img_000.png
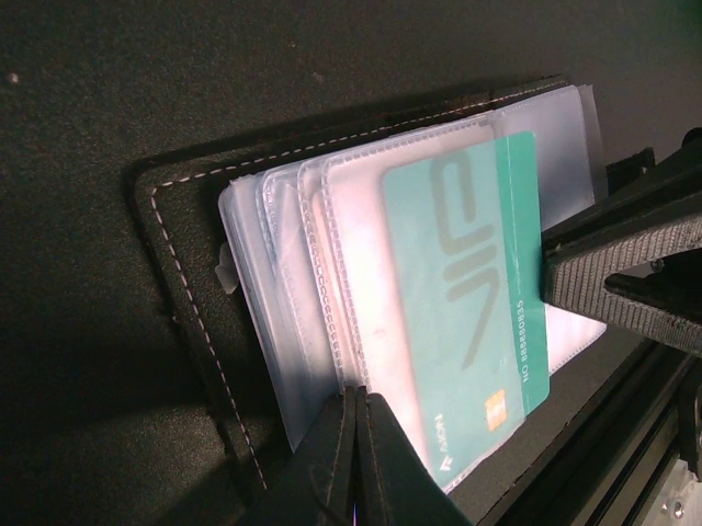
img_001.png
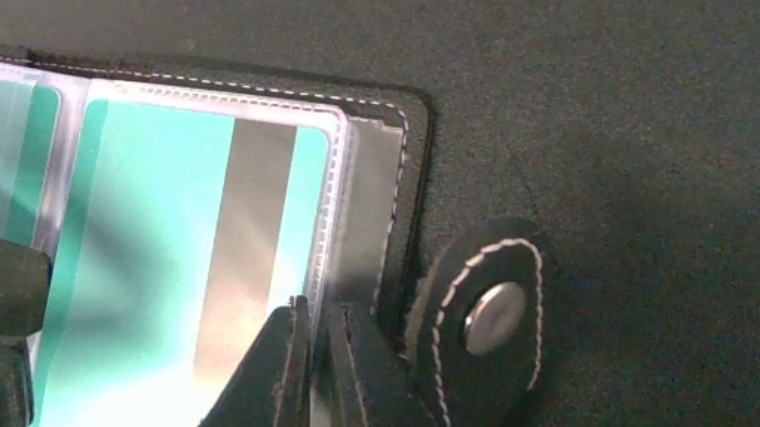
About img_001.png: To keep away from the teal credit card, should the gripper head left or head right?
Right
